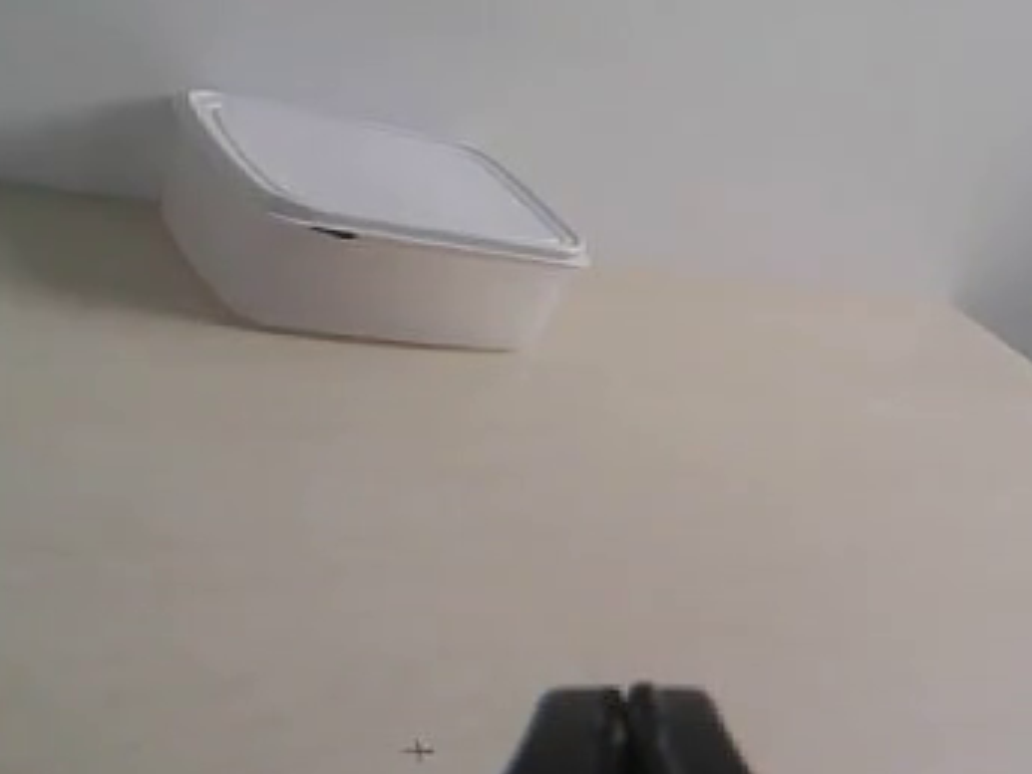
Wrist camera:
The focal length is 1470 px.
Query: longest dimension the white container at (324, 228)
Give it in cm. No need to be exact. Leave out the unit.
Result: 20
